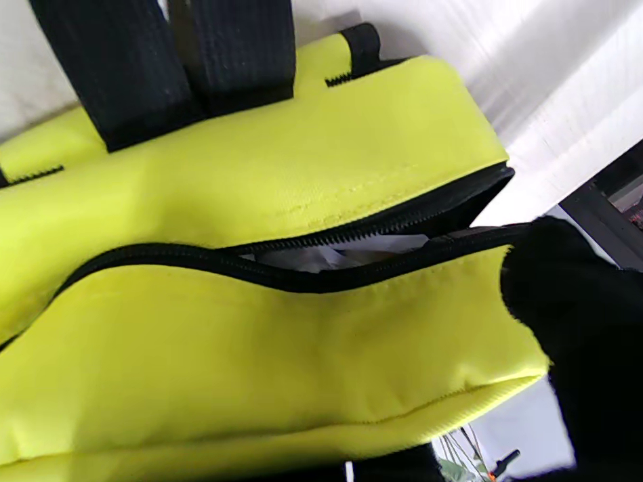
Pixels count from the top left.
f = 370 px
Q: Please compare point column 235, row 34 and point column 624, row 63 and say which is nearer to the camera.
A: Of the two, point column 235, row 34 and point column 624, row 63, the one nearest the camera is point column 235, row 34.
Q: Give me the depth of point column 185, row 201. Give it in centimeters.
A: The distance from the camera to point column 185, row 201 is 9.8cm.
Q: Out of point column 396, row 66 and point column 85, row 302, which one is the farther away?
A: Out of point column 396, row 66 and point column 85, row 302, the one further from the camera is point column 396, row 66.
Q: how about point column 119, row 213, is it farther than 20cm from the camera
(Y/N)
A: N
